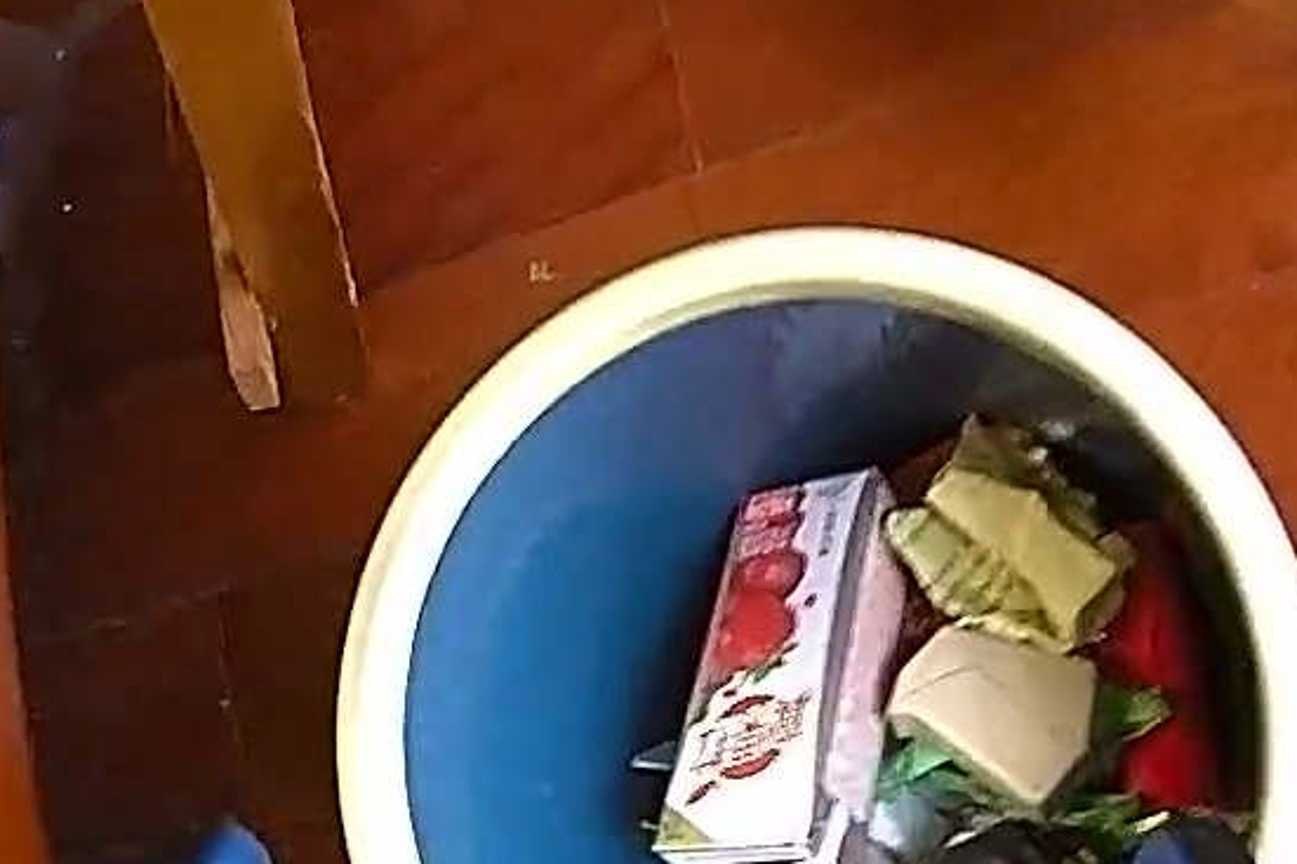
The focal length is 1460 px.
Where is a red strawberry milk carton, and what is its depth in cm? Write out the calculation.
Location: (785, 709)
Edge pixels: (699, 668), (889, 698)
Size in pixels = √((889 − 699)² + (698 − 668)²) = 192 px
True size ≈ 5.8 cm
Depth = focal length × true size ÷ size in pixels = 1460 × 5.8 ÷ 192 = 44.1 cm
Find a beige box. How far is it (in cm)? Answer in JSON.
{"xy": [994, 714], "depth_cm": 40.9}
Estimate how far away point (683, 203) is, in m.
0.60
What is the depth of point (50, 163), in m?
0.75
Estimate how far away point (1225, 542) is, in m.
0.29
